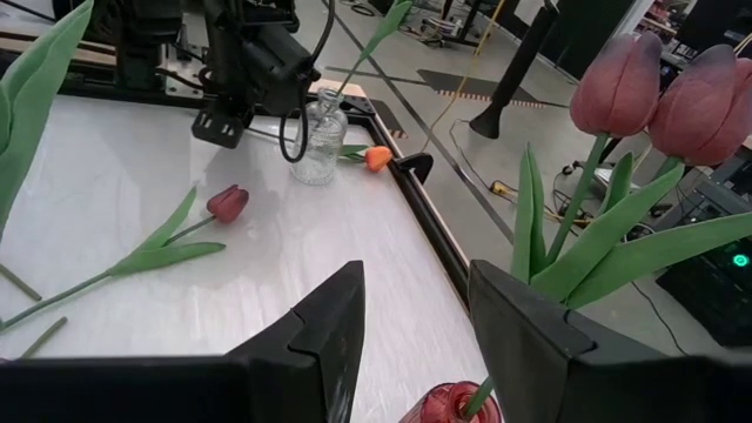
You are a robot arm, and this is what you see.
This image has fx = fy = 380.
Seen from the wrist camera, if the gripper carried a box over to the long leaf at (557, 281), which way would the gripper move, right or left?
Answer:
right
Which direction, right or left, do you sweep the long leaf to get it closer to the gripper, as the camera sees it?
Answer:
left
